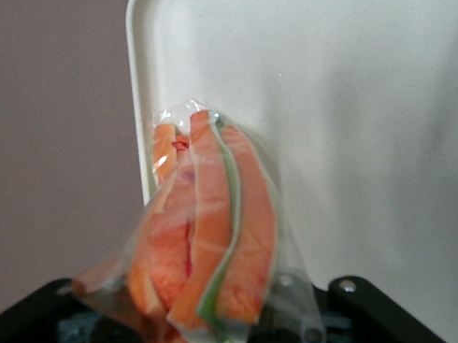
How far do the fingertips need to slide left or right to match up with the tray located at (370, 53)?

0.072 m right

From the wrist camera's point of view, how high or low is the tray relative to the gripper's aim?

0.085 m up

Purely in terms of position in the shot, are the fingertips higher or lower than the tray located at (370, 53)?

Lower

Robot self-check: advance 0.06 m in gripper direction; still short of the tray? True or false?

False

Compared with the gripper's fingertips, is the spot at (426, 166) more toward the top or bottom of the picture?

Top

